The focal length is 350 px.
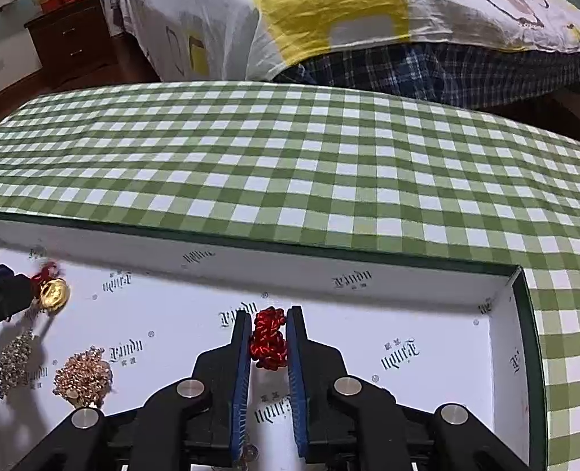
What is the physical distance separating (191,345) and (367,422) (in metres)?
0.107

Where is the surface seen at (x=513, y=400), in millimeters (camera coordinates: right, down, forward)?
(95, 69, 111)

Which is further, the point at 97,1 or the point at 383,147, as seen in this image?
the point at 97,1

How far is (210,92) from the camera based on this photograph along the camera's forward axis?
340 millimetres

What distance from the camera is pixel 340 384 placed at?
7.9 cm

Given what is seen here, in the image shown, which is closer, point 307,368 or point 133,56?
point 307,368

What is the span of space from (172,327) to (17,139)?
37.8 cm

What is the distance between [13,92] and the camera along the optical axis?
1608 mm

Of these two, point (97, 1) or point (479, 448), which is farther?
point (97, 1)

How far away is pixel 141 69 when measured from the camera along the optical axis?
151.9cm

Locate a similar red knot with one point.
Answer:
(268, 337)

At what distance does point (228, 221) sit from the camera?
0.672ft

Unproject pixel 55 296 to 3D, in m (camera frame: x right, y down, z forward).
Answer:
(-0.132, 0.035, 0.161)

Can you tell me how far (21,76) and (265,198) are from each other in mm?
2502

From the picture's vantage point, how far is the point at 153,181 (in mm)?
232

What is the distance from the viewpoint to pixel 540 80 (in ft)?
2.155

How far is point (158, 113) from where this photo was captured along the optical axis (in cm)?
32.1

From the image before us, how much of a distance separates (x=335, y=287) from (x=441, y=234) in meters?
0.081
